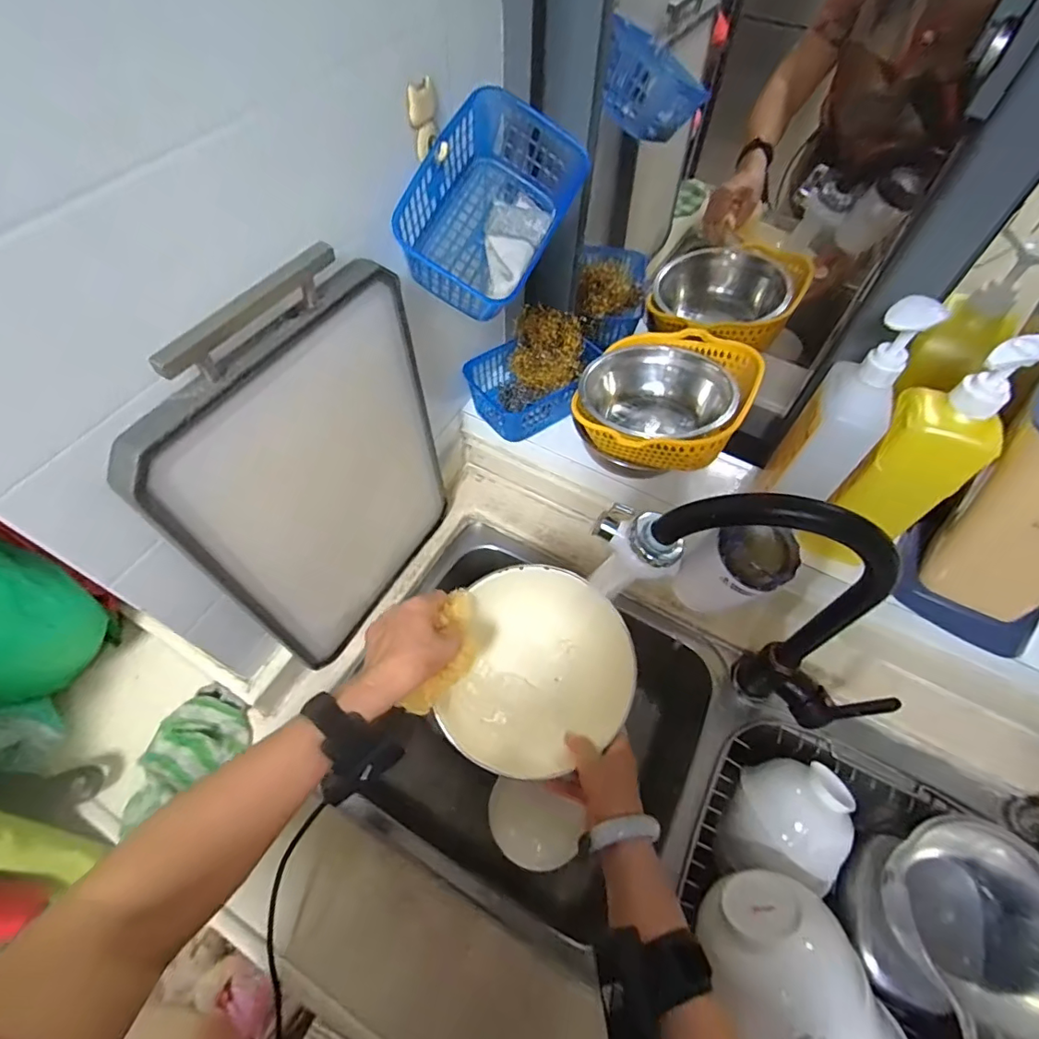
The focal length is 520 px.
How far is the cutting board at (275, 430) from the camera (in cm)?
50.1
